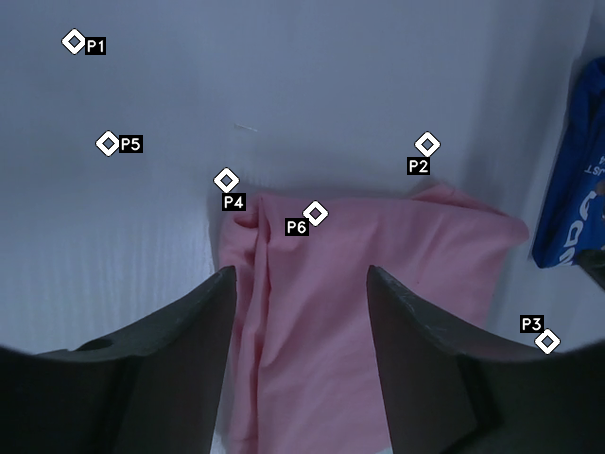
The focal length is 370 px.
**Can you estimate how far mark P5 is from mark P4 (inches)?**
approx. 2.2 in

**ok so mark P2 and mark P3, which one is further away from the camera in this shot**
mark P3

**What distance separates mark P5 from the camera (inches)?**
approx. 6.2 in

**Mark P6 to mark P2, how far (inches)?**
approx. 4.1 in

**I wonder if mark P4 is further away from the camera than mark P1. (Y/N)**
Y

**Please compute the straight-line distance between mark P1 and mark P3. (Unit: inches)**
approx. 21.6 in

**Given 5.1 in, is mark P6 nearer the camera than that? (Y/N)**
N

